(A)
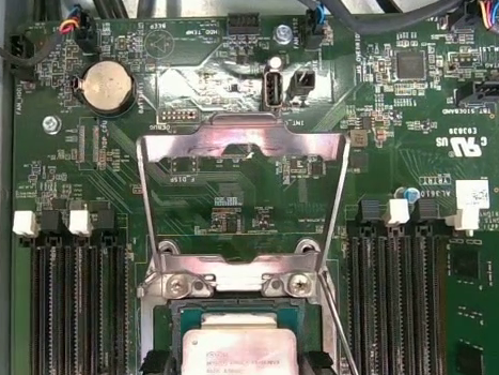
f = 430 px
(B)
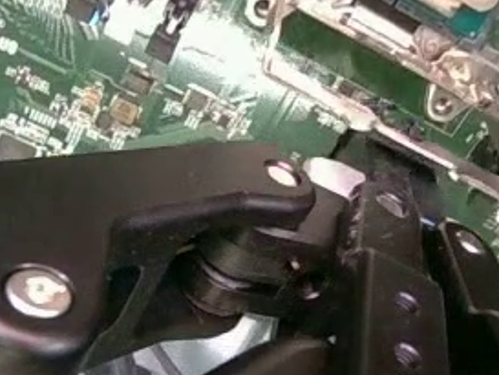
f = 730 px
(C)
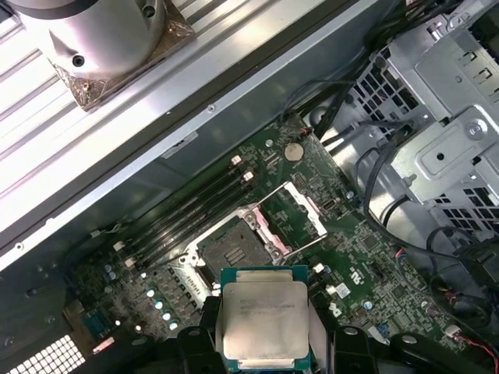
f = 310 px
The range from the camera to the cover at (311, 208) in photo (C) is 324 mm.
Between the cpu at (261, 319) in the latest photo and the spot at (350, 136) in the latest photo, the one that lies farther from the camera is the spot at (350, 136) in the latest photo.
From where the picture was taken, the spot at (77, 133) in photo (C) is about 361 mm away.
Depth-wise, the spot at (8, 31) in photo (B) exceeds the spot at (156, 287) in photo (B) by 92 mm.
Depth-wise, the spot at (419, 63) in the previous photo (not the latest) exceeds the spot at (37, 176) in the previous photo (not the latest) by 99 mm.
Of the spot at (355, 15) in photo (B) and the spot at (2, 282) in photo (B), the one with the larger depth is the spot at (355, 15) in photo (B).
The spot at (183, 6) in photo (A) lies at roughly 190 mm from the camera.
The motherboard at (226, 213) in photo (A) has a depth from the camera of 168 mm.
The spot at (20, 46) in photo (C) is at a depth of 373 mm.
